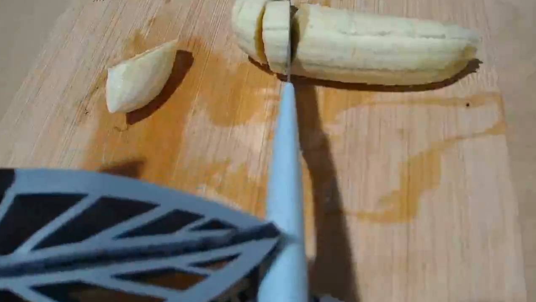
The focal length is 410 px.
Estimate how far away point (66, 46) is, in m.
0.245
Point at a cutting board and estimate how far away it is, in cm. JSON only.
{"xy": [412, 213], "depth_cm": 14.7}
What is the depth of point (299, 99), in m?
0.183
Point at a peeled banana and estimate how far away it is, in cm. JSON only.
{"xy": [340, 45], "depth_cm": 16.3}
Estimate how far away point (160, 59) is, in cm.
19.3
